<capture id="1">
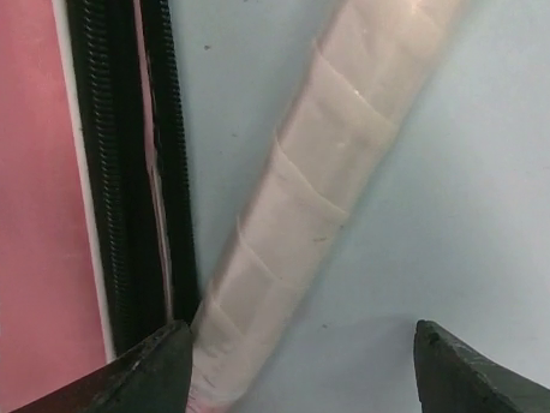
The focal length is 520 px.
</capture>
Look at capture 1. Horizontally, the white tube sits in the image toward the right.
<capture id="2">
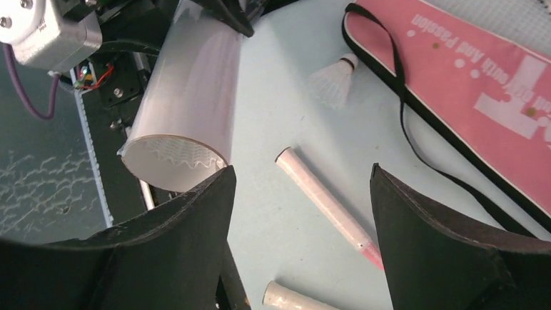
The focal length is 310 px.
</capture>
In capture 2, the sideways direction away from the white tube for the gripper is right.
